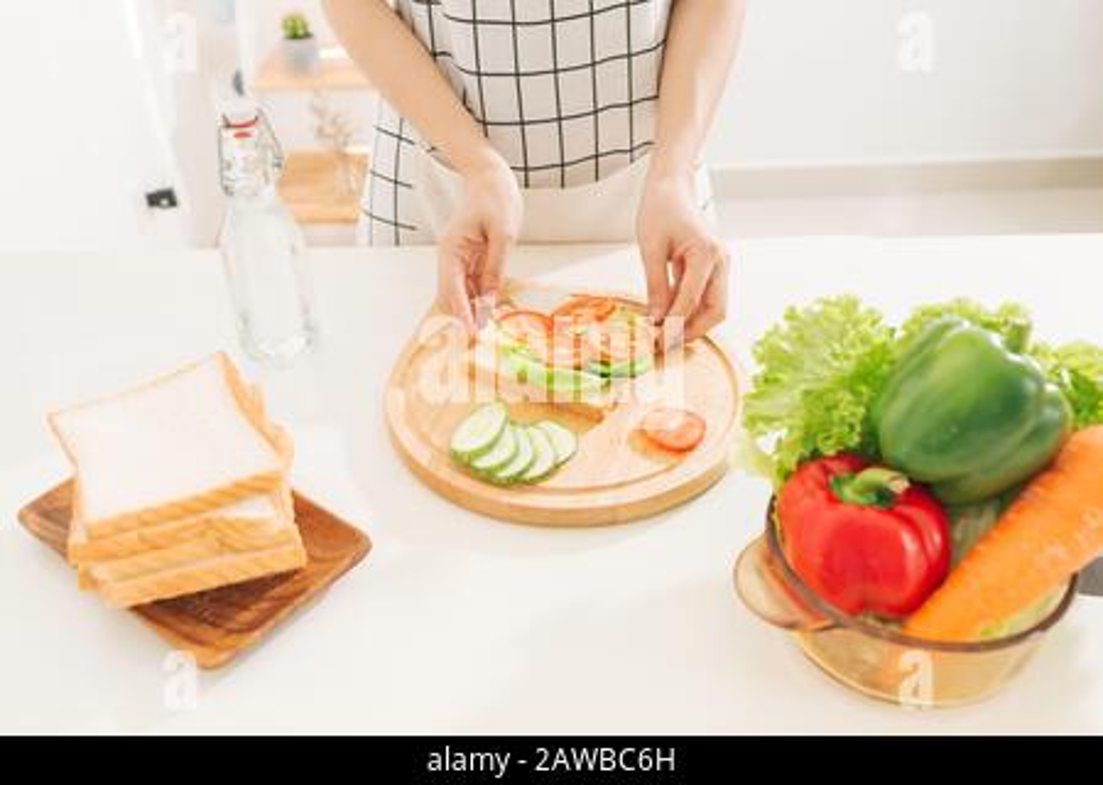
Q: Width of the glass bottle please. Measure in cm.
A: Approx. 5.8 cm
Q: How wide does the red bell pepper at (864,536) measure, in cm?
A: Approx. 9.6 cm
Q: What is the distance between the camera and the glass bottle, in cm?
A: Approx. 116.6 cm
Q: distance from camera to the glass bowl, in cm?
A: Approx. 87.3 cm
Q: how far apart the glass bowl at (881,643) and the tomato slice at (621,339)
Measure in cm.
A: Approx. 35.1 cm
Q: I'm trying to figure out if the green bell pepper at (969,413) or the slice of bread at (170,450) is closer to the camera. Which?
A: The green bell pepper
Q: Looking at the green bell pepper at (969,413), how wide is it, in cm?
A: Approx. 9.2 cm
